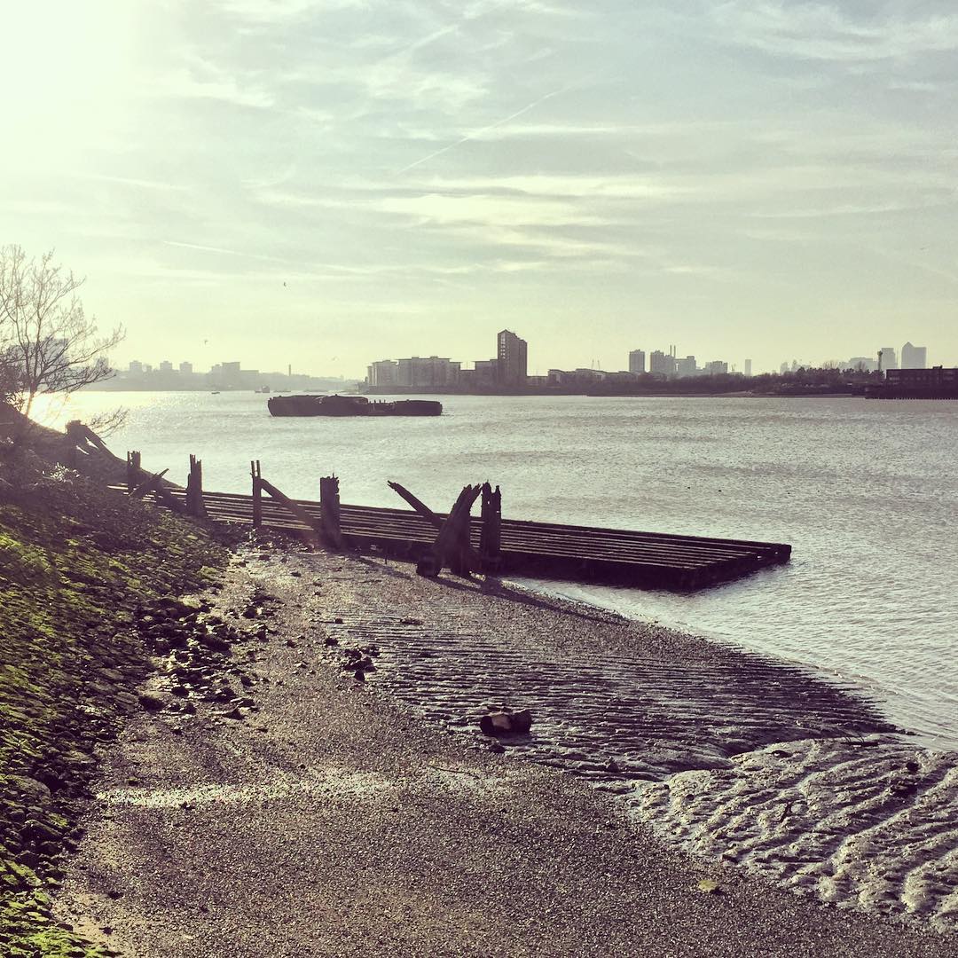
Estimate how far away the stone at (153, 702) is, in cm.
1205.9
